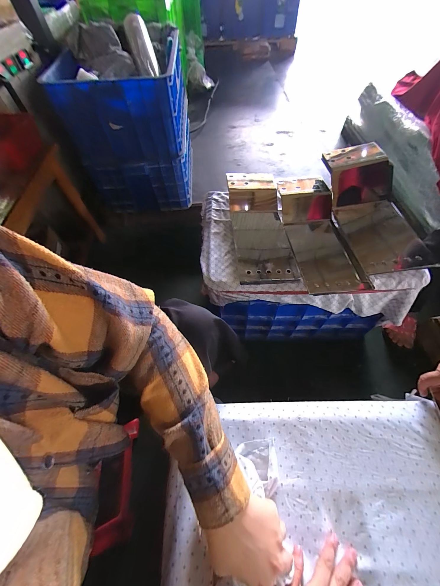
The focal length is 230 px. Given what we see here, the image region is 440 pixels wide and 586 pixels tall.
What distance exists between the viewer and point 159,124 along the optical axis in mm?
816

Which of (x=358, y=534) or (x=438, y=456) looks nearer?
(x=358, y=534)

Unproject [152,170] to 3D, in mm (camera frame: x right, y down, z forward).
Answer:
(-283, -511, 961)

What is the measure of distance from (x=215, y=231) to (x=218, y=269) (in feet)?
0.484

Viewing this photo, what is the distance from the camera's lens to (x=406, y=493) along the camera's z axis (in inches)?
14.66

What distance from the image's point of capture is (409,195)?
1.117m

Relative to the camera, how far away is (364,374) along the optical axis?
88.3cm

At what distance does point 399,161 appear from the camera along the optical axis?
44.80 inches

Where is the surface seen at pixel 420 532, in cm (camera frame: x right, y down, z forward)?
(30.4, 36.4, 35.0)

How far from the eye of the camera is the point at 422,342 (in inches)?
32.70

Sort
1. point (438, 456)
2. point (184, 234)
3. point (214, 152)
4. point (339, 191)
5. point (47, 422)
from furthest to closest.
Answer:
point (214, 152) > point (184, 234) > point (339, 191) > point (438, 456) > point (47, 422)

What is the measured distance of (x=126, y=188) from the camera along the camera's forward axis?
3.285ft

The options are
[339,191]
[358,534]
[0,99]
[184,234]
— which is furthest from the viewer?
[184,234]

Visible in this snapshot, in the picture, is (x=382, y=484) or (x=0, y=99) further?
(x=0, y=99)

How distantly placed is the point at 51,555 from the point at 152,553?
0.651m

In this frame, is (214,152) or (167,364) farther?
(214,152)

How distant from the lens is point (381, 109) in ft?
4.128

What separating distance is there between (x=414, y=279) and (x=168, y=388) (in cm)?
65.2

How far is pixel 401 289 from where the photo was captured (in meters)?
0.590

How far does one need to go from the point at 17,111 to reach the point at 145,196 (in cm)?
47.5

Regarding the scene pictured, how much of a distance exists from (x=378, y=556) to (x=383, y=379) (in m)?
0.643

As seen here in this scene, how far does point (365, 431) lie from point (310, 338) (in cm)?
53.0

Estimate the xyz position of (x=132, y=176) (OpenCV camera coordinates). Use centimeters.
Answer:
(-36.2, -48.3, 95.1)
